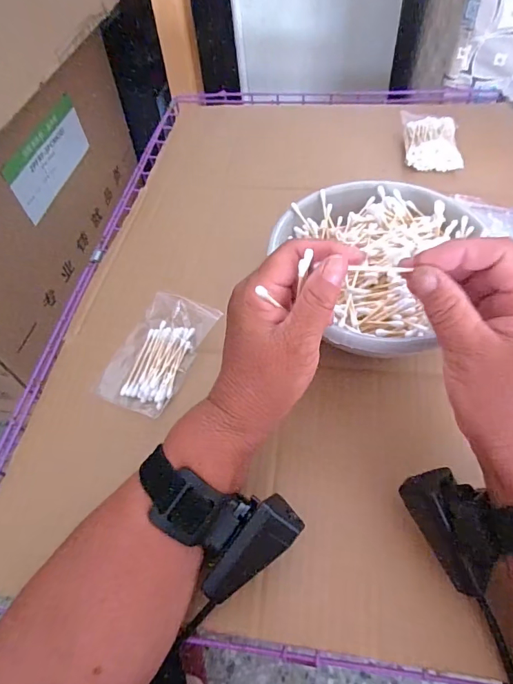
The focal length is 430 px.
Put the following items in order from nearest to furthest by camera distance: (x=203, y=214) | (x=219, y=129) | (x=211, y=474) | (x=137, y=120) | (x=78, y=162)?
(x=211, y=474) < (x=203, y=214) < (x=219, y=129) < (x=78, y=162) < (x=137, y=120)

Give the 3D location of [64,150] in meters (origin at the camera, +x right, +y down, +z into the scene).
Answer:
(-0.401, -0.399, 0.889)

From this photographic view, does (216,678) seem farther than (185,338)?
Yes

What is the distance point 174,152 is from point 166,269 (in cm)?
22.7

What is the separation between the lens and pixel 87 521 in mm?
265

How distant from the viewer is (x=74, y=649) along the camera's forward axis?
0.228 metres

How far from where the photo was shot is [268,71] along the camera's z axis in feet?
2.985

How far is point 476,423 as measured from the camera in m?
0.235

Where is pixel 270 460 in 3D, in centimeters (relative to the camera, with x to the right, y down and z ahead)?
(1.1, 9.3, 33.6)

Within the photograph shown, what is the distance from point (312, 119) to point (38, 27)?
520 millimetres

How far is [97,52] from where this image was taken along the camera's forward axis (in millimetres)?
1014

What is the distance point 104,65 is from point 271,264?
1075 millimetres

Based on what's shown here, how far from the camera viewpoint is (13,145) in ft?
2.484

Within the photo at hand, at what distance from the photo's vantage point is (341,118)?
59.7 cm

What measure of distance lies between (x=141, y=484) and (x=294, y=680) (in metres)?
0.666

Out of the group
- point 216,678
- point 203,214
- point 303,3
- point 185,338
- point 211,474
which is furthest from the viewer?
point 303,3

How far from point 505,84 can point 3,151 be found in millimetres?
802

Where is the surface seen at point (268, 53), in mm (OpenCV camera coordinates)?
(25, -601, 887)

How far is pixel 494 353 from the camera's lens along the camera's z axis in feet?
0.729

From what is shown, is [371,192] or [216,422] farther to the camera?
[371,192]

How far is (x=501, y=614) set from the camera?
26.2cm

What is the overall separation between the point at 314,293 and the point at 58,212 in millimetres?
828

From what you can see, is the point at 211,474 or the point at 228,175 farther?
the point at 228,175
